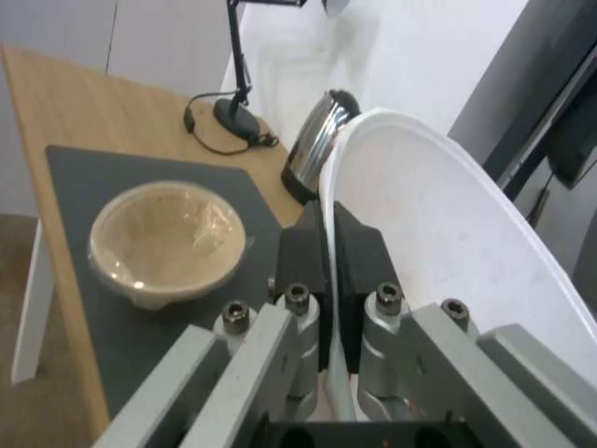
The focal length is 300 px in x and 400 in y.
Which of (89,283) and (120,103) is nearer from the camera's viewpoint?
(89,283)

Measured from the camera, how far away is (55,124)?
512mm

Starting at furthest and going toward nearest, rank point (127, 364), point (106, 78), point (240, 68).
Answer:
point (240, 68) > point (106, 78) > point (127, 364)

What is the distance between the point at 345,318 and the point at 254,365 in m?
0.038

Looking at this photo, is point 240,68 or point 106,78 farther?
point 240,68

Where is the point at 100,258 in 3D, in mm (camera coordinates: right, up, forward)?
(-220, -29, 329)

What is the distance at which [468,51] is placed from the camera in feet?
2.111

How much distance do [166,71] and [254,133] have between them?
553mm

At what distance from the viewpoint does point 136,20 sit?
3.467 feet

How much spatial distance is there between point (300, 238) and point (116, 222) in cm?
34.5

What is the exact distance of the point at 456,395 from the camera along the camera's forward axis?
0.211ft

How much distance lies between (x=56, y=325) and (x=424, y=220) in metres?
1.345

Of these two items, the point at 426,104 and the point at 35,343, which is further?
the point at 35,343

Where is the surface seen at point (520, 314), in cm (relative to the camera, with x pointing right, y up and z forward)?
(14.5, -4.5, 19.8)

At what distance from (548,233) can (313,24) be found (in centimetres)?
225.5

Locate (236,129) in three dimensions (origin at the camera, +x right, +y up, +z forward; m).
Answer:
(-0.184, 0.201, 0.867)

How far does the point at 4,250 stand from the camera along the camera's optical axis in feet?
3.958

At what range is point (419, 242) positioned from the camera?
0.708ft

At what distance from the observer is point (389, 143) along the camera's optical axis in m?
0.192

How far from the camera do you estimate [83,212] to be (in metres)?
0.431

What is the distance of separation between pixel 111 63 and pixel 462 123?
1179 millimetres

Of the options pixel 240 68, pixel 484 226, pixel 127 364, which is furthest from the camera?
pixel 240 68

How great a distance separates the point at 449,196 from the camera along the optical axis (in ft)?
0.686
